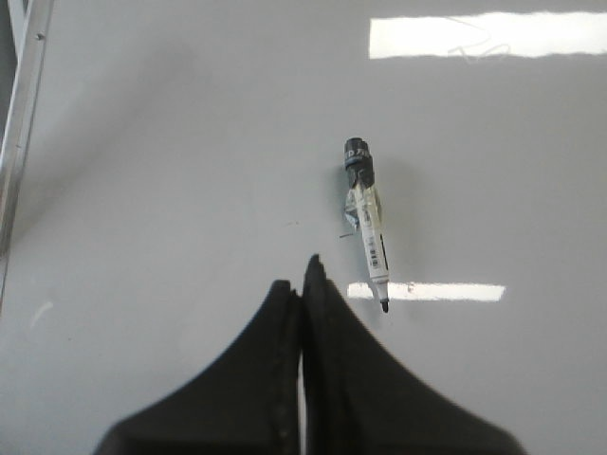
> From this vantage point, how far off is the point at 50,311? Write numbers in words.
Fifteen inches
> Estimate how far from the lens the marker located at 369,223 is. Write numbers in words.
Fourteen inches
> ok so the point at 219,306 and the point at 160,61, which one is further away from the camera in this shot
The point at 160,61
